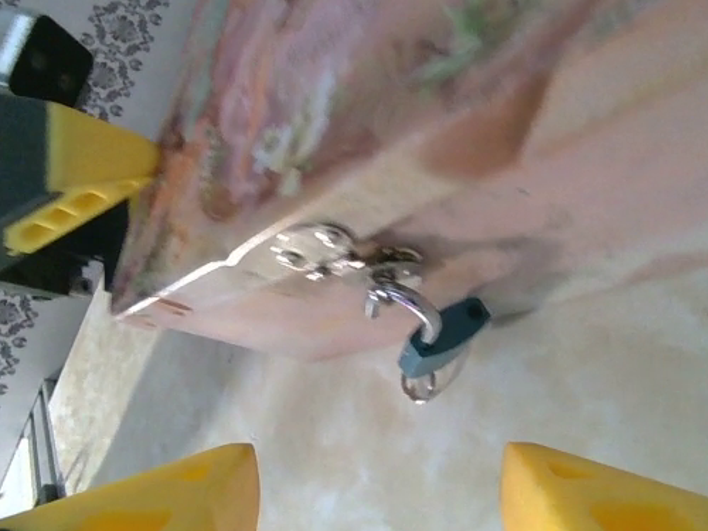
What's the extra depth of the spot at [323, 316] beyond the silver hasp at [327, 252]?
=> approx. 5.5 cm
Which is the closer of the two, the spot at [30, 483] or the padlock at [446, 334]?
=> the padlock at [446, 334]
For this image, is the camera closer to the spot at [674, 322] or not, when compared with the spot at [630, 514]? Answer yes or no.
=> no
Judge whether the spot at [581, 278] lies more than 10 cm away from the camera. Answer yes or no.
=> yes
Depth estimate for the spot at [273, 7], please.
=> approx. 17.6 cm
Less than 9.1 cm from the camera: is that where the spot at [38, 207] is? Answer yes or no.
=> no
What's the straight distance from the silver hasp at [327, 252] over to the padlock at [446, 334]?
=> approx. 4.6 cm
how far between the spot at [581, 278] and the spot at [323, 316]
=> approx. 8.1 cm
